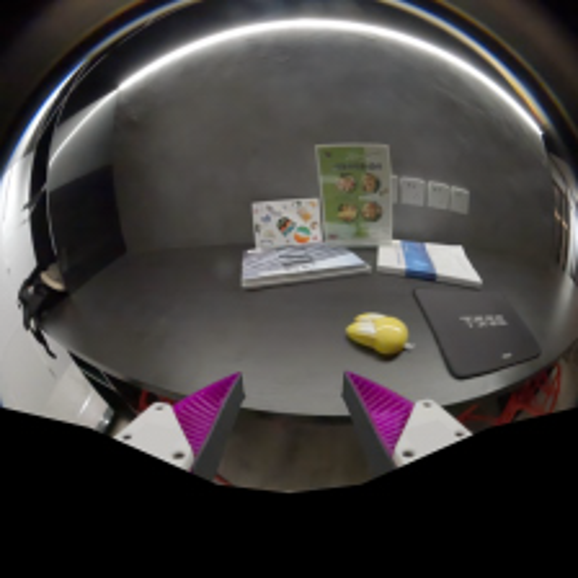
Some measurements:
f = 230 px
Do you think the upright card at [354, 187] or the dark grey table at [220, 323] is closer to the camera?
the dark grey table
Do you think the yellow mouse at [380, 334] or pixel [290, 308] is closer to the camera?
the yellow mouse at [380, 334]
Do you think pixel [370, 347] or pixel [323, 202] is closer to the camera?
pixel [370, 347]
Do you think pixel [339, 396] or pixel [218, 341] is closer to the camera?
pixel [339, 396]
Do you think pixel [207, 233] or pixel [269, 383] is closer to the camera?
pixel [269, 383]
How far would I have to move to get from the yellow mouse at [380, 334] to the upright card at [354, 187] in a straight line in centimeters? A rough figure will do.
around 46 centimetres
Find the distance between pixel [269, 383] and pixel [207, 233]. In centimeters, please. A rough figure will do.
around 67 centimetres
